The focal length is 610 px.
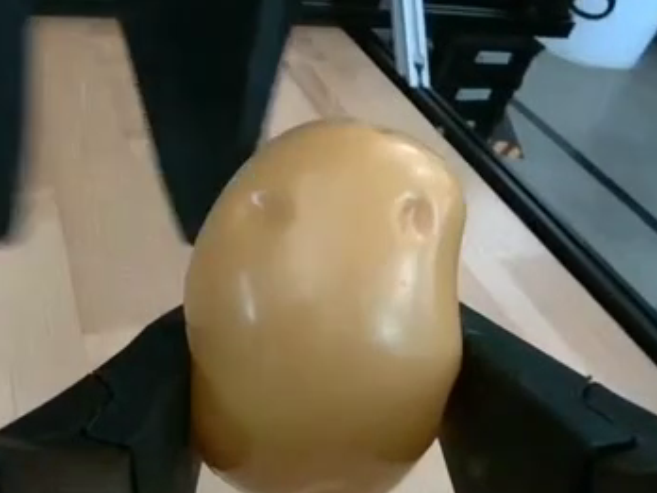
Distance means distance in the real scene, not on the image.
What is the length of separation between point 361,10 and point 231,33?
0.461 metres

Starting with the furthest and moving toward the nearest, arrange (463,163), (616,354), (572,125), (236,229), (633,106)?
(633,106), (572,125), (463,163), (616,354), (236,229)

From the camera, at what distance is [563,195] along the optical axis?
6.888 feet

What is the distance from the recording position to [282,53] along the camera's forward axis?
0.407ft

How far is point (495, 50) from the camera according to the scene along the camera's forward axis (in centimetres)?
64.2

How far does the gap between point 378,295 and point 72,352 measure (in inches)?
7.88

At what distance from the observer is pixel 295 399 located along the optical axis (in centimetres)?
7.7

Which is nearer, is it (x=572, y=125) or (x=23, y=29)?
(x=23, y=29)

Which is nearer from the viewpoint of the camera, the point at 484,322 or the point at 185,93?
the point at 484,322

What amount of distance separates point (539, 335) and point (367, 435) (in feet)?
0.902

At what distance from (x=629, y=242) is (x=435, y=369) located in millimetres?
2118

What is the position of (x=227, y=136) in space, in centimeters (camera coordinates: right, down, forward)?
(-2.1, -2.2, 12.3)

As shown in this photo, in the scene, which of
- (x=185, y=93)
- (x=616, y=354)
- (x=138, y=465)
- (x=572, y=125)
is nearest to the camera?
(x=138, y=465)

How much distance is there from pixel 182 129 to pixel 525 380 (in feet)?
0.283

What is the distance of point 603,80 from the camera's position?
117.86 inches

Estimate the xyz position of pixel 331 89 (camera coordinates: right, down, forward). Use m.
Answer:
(0.001, -0.120, 0.467)

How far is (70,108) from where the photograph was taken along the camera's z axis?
1.170ft

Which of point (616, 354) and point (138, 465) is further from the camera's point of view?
point (616, 354)

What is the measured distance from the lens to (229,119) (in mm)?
123

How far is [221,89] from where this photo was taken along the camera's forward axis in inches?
4.87

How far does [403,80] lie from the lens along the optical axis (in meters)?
0.507

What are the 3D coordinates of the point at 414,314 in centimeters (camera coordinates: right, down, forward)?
(1.1, 0.9, 8.0)

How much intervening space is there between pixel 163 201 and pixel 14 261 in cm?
8.5
